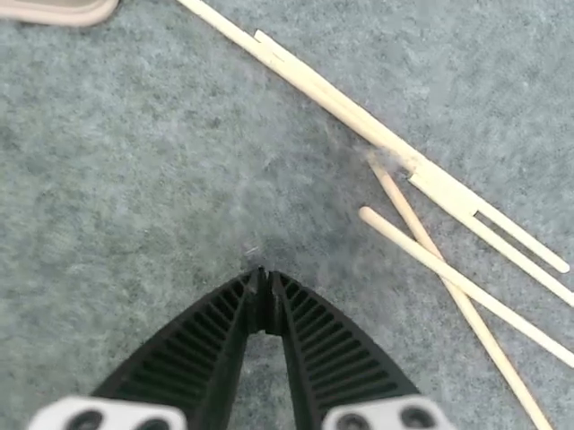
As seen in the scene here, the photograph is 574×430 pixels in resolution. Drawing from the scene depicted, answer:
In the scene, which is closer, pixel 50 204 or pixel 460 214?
pixel 50 204

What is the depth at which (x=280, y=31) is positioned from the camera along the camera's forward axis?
7.53 inches

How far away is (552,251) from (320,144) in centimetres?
14.1

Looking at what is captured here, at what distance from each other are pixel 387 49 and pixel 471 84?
5.3 centimetres

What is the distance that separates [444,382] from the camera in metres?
0.178

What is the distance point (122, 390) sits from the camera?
79mm

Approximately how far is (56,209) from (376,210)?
12.9 cm

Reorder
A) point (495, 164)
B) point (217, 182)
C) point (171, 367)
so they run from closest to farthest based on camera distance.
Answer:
point (171, 367) → point (217, 182) → point (495, 164)

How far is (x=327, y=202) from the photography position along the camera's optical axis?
0.178m

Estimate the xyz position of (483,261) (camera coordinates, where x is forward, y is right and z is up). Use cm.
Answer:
(20.0, 9.3, -2.3)

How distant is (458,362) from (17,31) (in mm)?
227

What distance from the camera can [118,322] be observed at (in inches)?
5.53

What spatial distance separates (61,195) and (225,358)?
95mm

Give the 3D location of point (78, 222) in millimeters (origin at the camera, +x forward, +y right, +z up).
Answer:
(144, -77, -3)

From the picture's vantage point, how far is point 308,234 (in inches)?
6.78

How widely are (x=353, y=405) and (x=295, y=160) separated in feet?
0.392

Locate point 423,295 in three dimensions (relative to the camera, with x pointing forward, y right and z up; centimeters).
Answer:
(18.5, 5.8, -3.6)

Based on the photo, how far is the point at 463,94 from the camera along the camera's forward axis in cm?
22.2

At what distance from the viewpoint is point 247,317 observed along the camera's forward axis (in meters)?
0.119

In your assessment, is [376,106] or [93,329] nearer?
[93,329]

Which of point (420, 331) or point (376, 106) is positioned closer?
point (420, 331)

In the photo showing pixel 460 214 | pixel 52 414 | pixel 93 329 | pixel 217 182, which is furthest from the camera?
pixel 460 214

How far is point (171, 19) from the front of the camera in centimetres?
17.4
